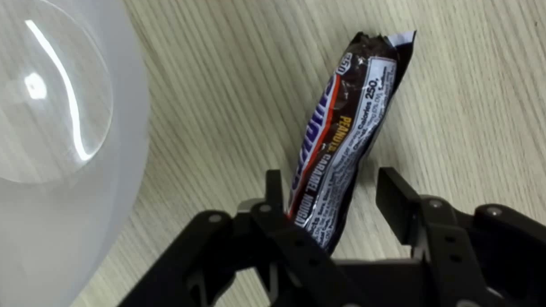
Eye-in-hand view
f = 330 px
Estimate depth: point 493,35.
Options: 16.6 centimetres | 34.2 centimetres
16.6 centimetres
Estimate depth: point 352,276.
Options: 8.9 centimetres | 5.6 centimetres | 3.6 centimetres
8.9 centimetres
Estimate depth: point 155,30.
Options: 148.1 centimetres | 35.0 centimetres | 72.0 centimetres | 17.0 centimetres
17.0 centimetres
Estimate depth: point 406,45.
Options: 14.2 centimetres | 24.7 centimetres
14.2 centimetres
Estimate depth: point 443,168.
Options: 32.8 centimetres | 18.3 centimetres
18.3 centimetres
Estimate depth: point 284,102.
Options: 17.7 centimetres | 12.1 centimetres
17.7 centimetres
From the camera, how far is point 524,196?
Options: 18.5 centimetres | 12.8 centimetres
18.5 centimetres
